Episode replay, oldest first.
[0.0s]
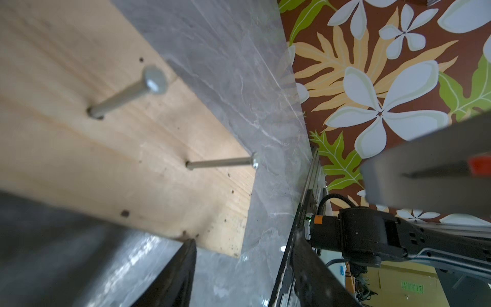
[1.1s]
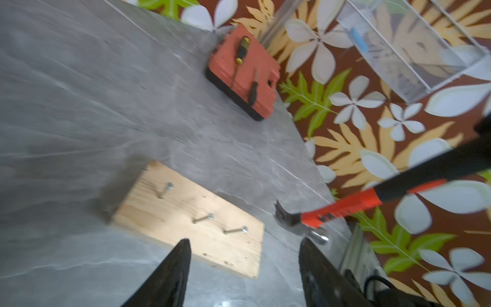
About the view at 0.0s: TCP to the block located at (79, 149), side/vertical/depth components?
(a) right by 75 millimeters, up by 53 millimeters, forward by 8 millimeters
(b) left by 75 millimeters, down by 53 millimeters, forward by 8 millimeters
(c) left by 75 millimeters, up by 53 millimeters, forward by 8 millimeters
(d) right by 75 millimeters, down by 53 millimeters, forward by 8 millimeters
c

